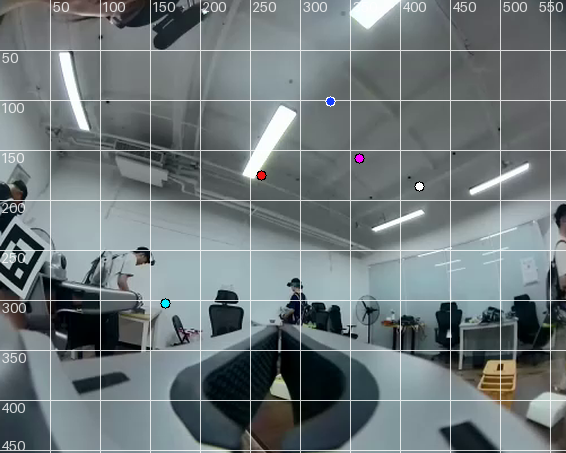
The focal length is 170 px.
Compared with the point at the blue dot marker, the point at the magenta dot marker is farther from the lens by 2.2 ft.
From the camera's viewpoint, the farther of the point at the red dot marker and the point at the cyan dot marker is the point at the red dot marker.
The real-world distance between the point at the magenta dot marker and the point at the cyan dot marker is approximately 13.9 ft.
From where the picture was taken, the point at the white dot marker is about 10.0 ft away.
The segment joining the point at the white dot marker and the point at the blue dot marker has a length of 8.3 ft.
